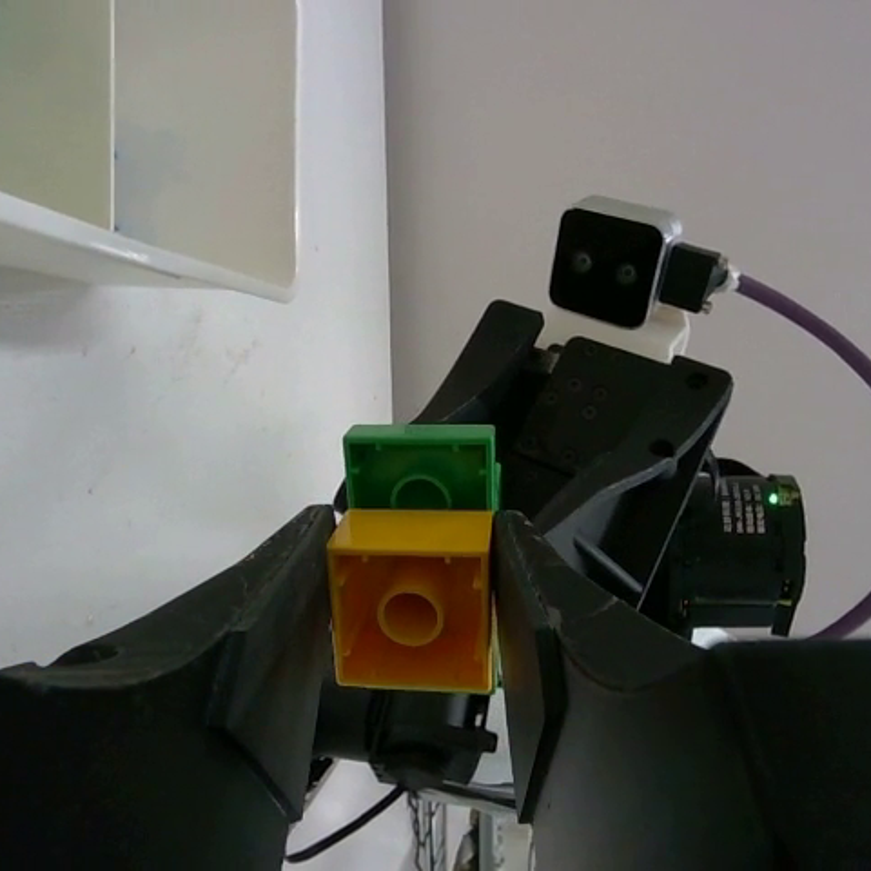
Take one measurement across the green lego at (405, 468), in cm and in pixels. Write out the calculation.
Real size ≈ 3.3 cm
Edge pixels: (345, 468), (498, 468)
Size in pixels = 498 − 345 = 153 px
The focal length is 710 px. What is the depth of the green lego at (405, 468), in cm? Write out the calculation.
Distance from the camera = focal length × real size ÷ size in pixels = 710 × 3.3 ÷ 153 = 15.3 cm
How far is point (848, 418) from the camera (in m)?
0.682
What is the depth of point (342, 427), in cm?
62.0
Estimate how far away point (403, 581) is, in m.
0.134
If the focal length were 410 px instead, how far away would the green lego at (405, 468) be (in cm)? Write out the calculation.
Distance from the camera = focal length × real size ÷ size in pixels = 410 × 3.3 ÷ 153 = 8.8 cm
